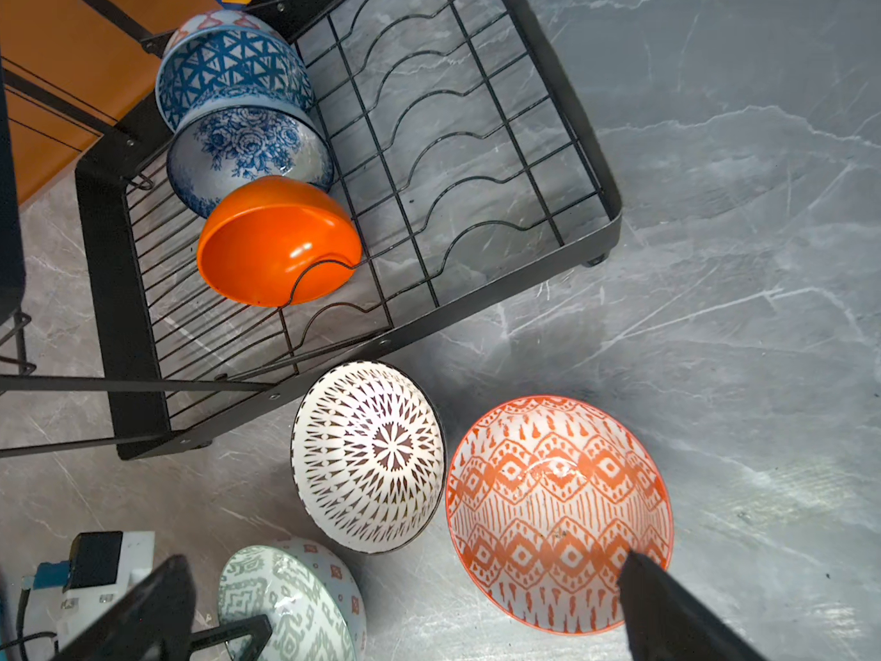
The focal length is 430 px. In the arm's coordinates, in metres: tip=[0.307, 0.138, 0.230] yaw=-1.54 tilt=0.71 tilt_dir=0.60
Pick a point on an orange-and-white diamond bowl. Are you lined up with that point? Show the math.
Orange-and-white diamond bowl: pixel (555, 482)
Going straight down, the gripper lands at: (534, 448)
Gap right in the image ≈ 0.011 m
Gap up in the image ≈ -0.020 m
Image right, in the arm's axes = (cos(yaw), sin(yaw)) = (cos(-1.54), sin(-1.54)) = (0.031, -1.000)
Image up, in the arm's axes = (-sin(yaw), cos(yaw)) = (1.000, 0.031)
Move = gap right * image right + gap up * image up = 0.011 * (0.031, -1.000) + (-0.020) * (1.000, 0.031) = (-0.020, -0.012) m
Target = tip + move = (0.307, 0.138) + (-0.020, -0.012) = (0.287, 0.126) m
Distance to move = sqrt((-0.020)^2 + (-0.012)^2) = 0.023 m
Lined up (within 0.02 m)? 0.023 >= 0.02, so no
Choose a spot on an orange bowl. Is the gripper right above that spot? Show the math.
Orange bowl: pixel (277, 255)
Going straight down, the gripper lands at: (534, 448)
Gap right in the image ≈ -0.180 m
Gap up in the image ≈ 0.133 m
Image right, in the arm's axes = (cos(yaw), sin(yaw)) = (cos(-1.54), sin(-1.54)) = (0.031, -1.000)
Image up, in the arm's axes = (-sin(yaw), cos(yaw)) = (1.000, 0.031)
Move = gap right * image right + gap up * image up = -0.180 * (0.031, -1.000) + 0.133 * (1.000, 0.031) = (0.127, 0.184) m
Target = tip + move = (0.307, 0.138) + (0.127, 0.184) = (0.434, 0.322) m
Distance to move = sqrt(0.127^2 + 0.184^2) = 0.224 m
Lined up (within 0.02 m)? 0.224 >= 0.02, so no
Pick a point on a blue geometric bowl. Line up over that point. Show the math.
Blue geometric bowl: pixel (243, 61)
Going straight down, the gripper lands at: (534, 448)
Gap right in the image ≈ -0.171 m
Gap up in the image ≈ 0.248 m
Image right, in the arm's axes = (cos(yaw), sin(yaw)) = (cos(-1.54), sin(-1.54)) = (0.031, -1.000)
Image up, in the arm's axes = (-sin(yaw), cos(yaw)) = (1.000, 0.031)
Move = gap right * image right + gap up * image up = -0.171 * (0.031, -1.000) + 0.248 * (1.000, 0.031) = (0.243, 0.179) m
Target = tip + move = (0.307, 0.138) + (0.243, 0.179) = (0.550, 0.317) m
Distance to move = sqrt(0.243^2 + 0.179^2) = 0.302 m
Lined up before the move (within 0.02 m)? 0.302 >= 0.02, so no
